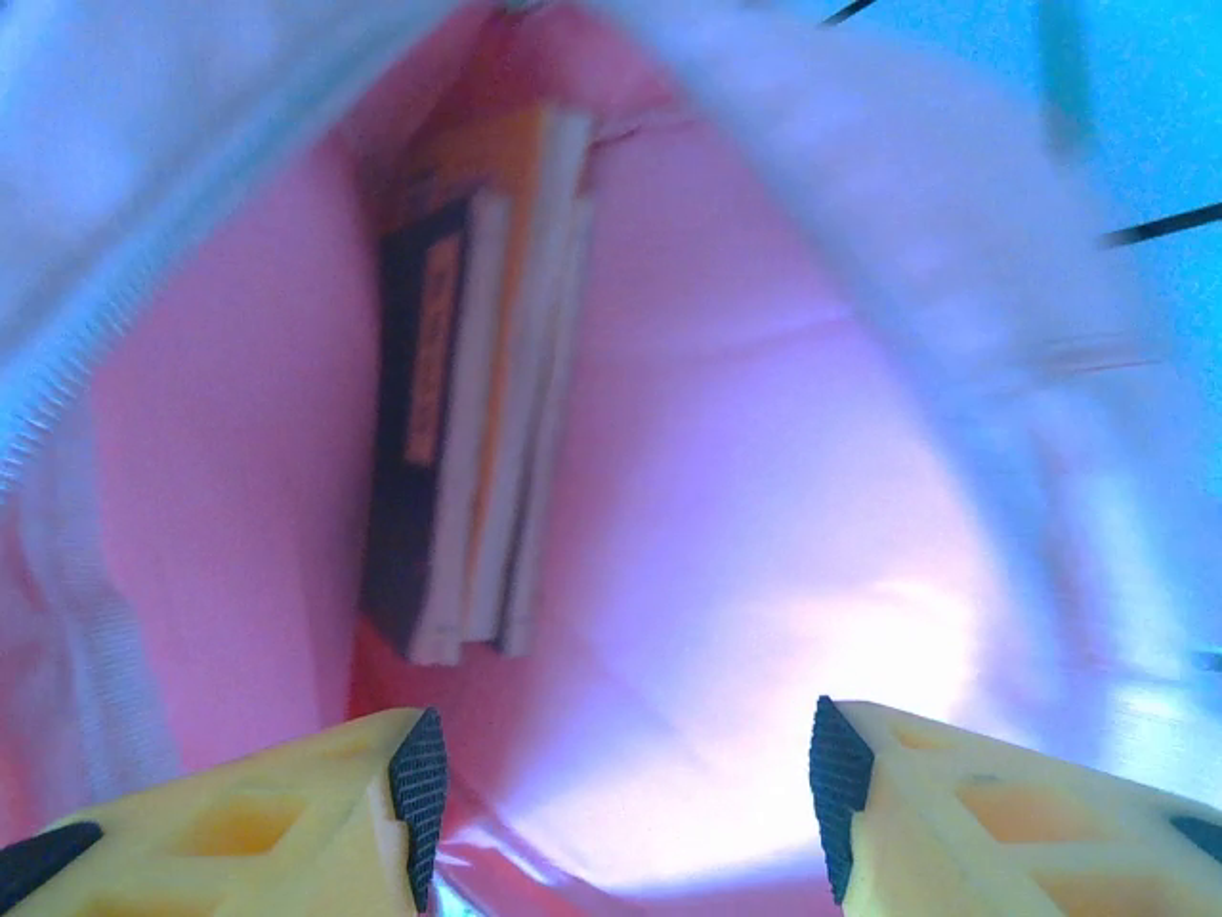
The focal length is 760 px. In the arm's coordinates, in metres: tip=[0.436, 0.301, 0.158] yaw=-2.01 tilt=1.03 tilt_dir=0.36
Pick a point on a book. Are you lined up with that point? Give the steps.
Book: pixel (443, 262)
Going straight down, the gripper lands at: (1069, 667)
Error right in the picture ≈ -0.185 m
Error up in the picture ≈ 0.153 m
Picture right, in the arm's axes = (cos(yaw), sin(yaw)) = (cos(-2.01), sin(-2.01)) = (-0.425, -0.905)
Picture up, in the arm's axes = (-sin(yaw), cos(yaw)) = (0.905, -0.425)
Move = error right × picture right + error up × picture up = -0.185 × (-0.425, -0.905) + 0.153 × (0.905, -0.425) = (0.217, 0.102) m
Target = tip + move = (0.436, 0.301) + (0.217, 0.102) = (0.653, 0.403) m
Distance to move = √(0.217² + 0.102²) = 0.240 m
Lined up (within 0.02 m)? 0.240 ≥ 0.02, so no
